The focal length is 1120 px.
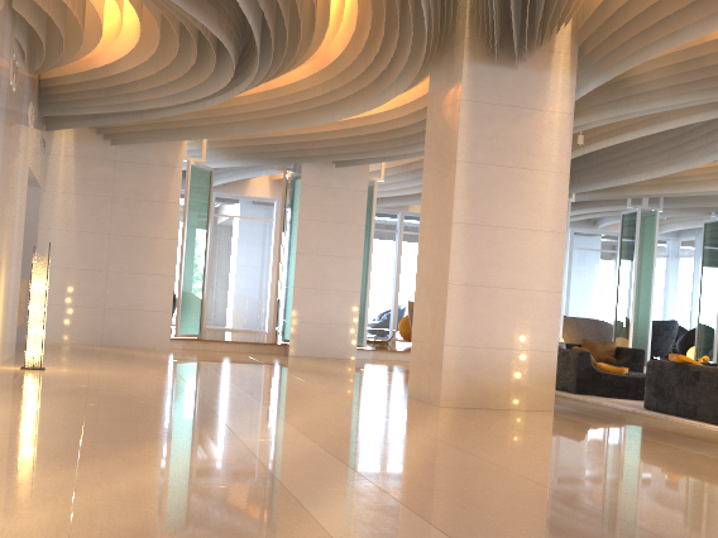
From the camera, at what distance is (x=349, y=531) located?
15.4 ft

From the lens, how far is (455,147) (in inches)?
449

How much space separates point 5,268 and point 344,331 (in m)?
8.38

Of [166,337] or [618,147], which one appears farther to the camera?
[166,337]

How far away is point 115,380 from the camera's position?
12.2 meters

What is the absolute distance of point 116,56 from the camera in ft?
49.0

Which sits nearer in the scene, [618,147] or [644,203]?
[618,147]

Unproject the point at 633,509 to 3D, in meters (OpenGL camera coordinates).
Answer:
(1.40, -1.23, -5.59)

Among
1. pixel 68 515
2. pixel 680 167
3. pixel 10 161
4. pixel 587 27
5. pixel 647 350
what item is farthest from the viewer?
pixel 647 350

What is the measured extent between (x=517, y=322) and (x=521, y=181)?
4.80 feet

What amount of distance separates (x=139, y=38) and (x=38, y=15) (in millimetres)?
2255

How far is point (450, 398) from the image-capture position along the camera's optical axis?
1128cm

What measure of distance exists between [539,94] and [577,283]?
19.1m

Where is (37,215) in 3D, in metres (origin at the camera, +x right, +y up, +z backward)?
(-5.32, 0.88, -19.45)

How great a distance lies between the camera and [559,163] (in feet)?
38.0

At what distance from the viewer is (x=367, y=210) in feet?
71.3

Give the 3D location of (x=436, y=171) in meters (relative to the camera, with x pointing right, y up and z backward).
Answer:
(0.84, 1.05, -12.03)

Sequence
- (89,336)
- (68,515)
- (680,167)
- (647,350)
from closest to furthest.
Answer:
(68,515) < (680,167) < (89,336) < (647,350)

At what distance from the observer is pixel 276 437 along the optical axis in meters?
7.88

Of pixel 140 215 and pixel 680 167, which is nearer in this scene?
pixel 680 167

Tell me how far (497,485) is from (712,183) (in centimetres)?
1468

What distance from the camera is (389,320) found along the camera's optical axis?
95.0 ft

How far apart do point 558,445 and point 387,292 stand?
2059cm
